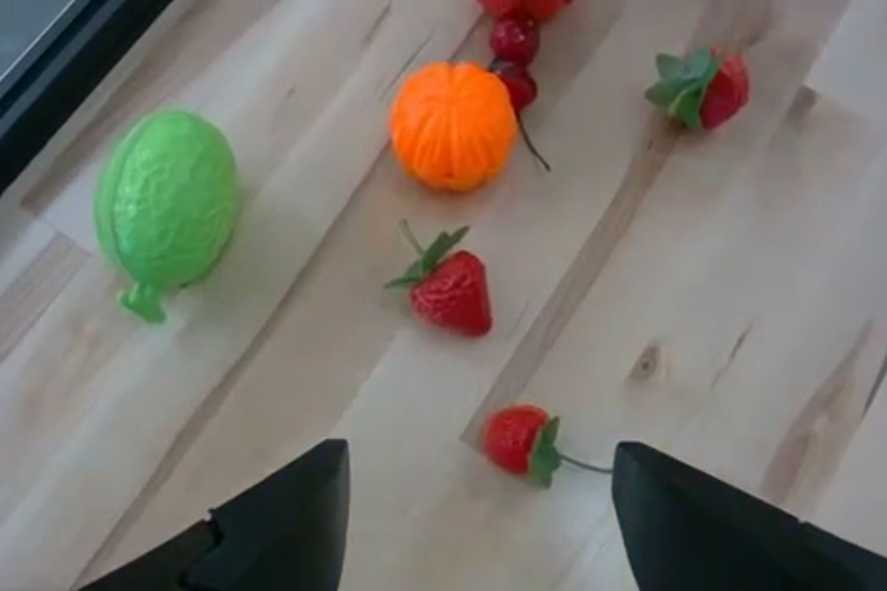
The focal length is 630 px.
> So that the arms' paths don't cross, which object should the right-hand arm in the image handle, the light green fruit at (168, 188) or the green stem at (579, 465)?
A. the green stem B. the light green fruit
A. the green stem
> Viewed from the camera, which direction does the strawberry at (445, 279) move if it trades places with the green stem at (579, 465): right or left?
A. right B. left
A. right
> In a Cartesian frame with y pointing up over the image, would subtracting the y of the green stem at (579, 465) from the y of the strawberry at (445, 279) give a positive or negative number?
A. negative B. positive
B. positive
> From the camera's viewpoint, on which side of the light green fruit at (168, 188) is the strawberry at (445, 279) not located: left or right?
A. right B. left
B. left
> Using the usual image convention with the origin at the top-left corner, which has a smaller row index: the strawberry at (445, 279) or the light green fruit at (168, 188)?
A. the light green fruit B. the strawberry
A. the light green fruit
